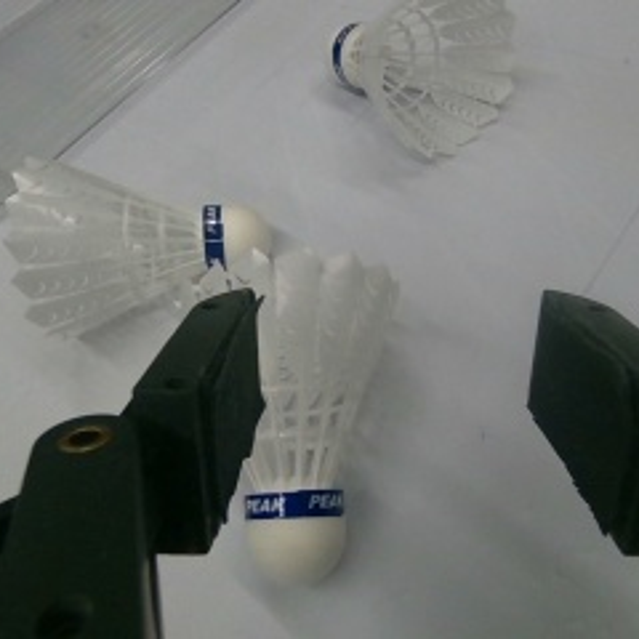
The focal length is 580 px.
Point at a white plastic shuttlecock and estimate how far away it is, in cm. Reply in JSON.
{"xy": [424, 59], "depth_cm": 23.8}
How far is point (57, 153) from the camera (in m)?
0.284
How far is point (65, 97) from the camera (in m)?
0.310
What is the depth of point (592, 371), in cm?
8.5
